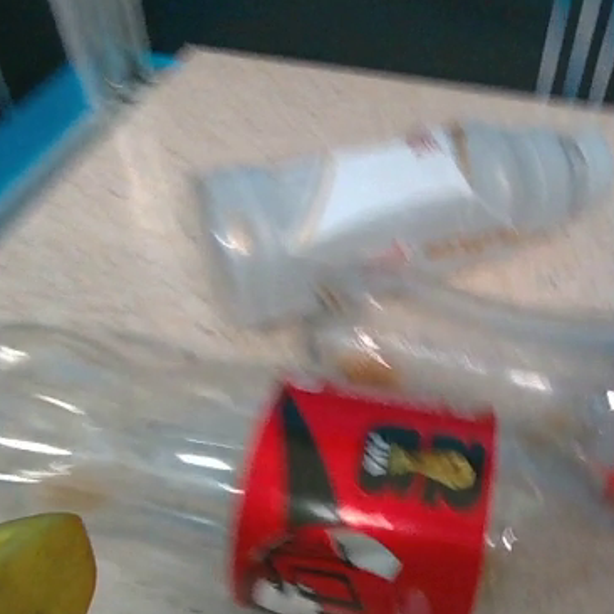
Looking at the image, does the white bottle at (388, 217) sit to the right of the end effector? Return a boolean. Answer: False
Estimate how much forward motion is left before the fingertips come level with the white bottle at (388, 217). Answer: Approximately 18.3 cm.
